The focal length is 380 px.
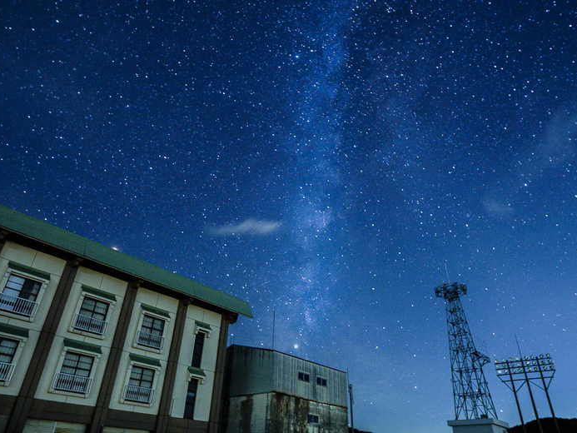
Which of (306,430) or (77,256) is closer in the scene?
(77,256)

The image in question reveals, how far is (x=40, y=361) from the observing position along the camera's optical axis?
65.1 ft

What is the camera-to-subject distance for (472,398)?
4447 centimetres

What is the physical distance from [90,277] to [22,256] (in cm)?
383

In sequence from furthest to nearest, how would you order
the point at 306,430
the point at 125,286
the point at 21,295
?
the point at 306,430, the point at 125,286, the point at 21,295

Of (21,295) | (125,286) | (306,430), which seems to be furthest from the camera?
(306,430)

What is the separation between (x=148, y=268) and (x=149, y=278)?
0.97 metres

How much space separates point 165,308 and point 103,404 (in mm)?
6753

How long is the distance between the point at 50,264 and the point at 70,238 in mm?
1829

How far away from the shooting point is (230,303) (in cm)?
2951

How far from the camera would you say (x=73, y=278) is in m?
22.6

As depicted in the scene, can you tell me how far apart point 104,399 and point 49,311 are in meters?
5.83

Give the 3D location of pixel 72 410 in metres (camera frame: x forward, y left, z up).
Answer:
(20.26, 11.55, -10.32)

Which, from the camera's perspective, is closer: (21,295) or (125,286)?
(21,295)

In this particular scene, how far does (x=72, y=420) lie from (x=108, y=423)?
6.43ft

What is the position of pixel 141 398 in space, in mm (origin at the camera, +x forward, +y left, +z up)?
(22919, 8898, -10970)

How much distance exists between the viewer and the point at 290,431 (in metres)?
30.2

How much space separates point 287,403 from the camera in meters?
31.0

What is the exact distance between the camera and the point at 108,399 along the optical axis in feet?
71.0

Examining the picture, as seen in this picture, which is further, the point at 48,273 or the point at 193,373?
the point at 193,373

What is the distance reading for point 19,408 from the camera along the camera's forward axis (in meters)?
18.6

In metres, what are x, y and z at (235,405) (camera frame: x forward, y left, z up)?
(31.55, 4.44, -15.72)

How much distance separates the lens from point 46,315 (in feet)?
68.7
